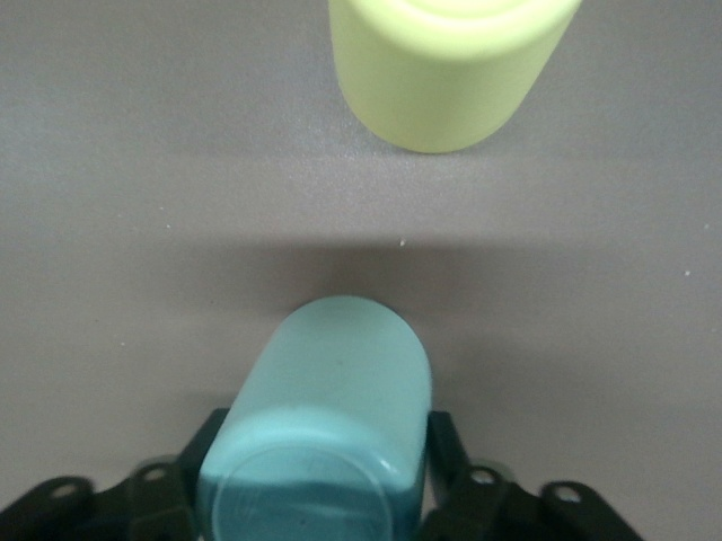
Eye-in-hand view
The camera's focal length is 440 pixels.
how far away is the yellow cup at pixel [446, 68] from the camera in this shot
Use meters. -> Maybe 0.095 meters.
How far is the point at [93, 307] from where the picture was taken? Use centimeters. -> Roughly 18.7 centimeters from the viewpoint.
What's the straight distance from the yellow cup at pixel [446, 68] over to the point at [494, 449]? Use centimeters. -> My estimate is 15.3 centimeters.
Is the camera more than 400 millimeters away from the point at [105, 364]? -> nope
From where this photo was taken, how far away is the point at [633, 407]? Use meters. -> 0.176 meters, roughly.
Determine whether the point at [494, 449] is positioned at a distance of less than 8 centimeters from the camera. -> nope
